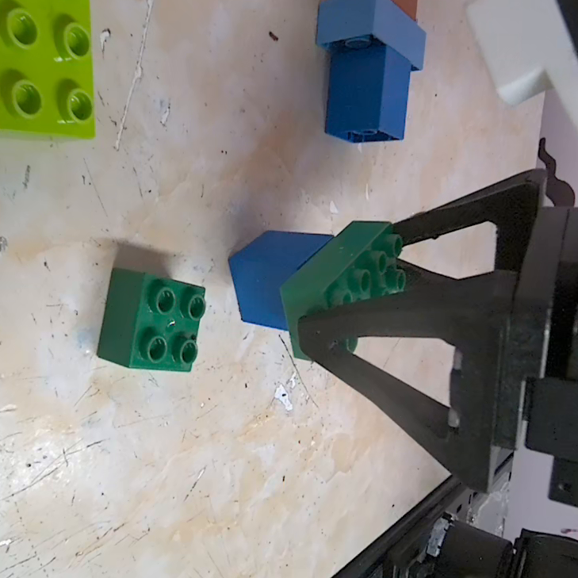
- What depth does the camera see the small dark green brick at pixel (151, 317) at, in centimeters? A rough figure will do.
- Maybe 19 cm.
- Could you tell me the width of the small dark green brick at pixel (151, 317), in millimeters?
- It's about 35 mm across.
